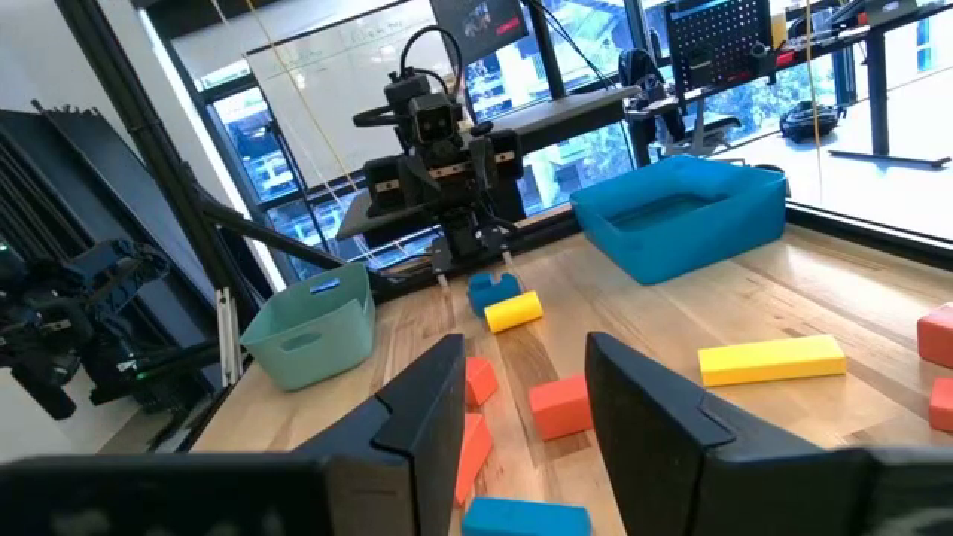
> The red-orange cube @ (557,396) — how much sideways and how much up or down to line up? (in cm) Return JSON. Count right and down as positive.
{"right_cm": 4.2, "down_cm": 15.9}
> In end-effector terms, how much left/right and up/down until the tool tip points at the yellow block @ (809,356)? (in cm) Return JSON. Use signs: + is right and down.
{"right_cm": 21.3, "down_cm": 11.8}
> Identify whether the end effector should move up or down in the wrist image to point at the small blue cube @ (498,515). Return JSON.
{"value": "down"}
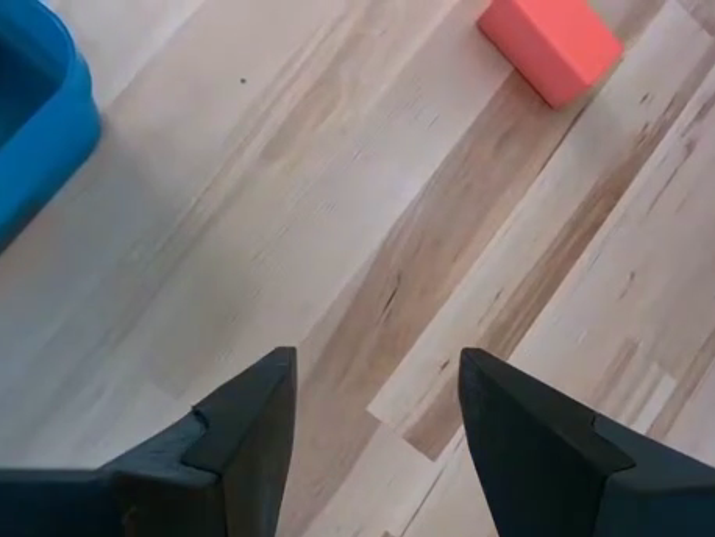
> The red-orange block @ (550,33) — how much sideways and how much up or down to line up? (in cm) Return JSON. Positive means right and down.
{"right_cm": 8.6, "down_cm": -8.6}
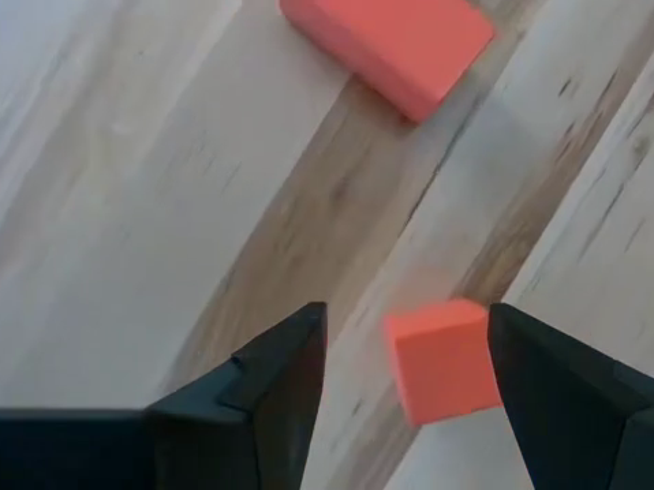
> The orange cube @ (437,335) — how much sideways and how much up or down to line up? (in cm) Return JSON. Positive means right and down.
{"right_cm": 0.8, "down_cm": 1.3}
